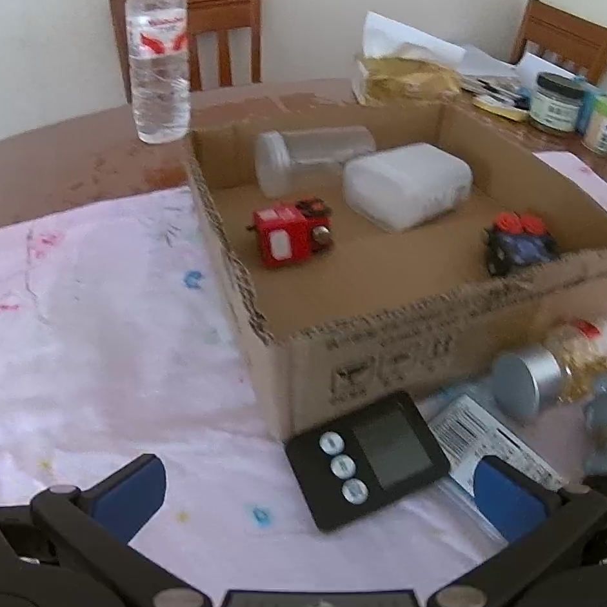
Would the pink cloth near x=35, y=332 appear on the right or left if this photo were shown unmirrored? Left.
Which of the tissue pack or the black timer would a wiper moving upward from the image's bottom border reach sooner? The black timer.
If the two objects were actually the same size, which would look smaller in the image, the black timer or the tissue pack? The tissue pack.
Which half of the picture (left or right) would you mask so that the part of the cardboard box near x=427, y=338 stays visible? Left.
